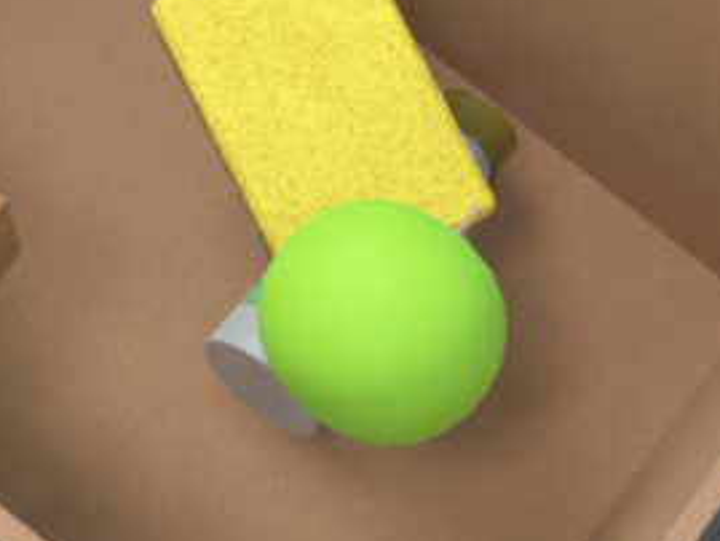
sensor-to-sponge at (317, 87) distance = 68.2 centimeters.
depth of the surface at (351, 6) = 68.5 centimeters.
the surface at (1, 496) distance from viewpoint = 71.6 centimeters.
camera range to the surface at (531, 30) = 74.0 centimeters.
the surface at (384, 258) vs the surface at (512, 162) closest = The surface at (384, 258).
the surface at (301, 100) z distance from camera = 68.2 centimeters.
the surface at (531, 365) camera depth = 76.2 centimeters.
